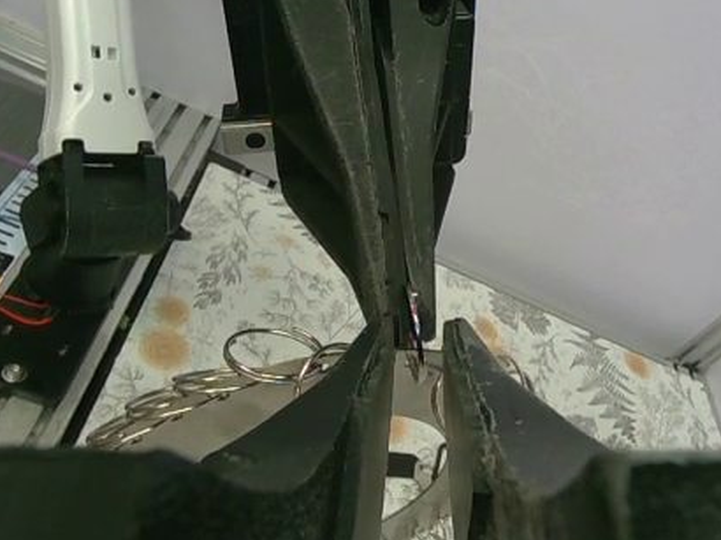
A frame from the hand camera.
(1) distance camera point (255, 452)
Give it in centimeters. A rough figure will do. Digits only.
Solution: 8
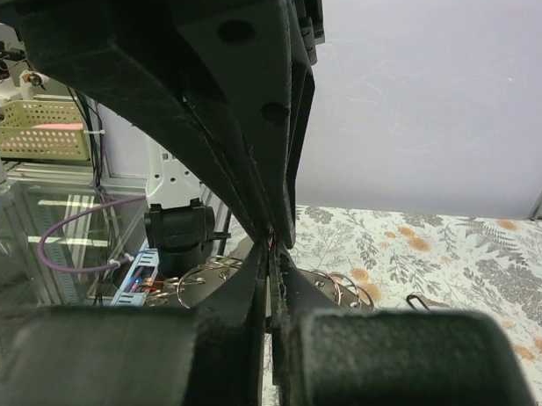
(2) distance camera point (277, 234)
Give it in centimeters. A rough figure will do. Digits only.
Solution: 15
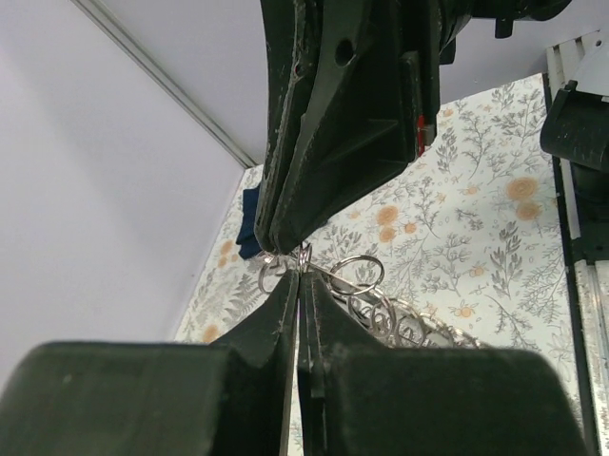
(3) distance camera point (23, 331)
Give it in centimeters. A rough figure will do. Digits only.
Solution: 60
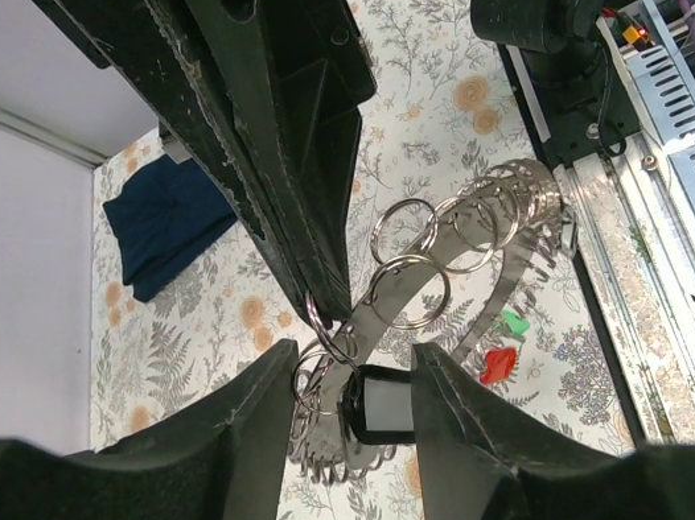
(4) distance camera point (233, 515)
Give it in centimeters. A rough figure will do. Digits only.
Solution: 8
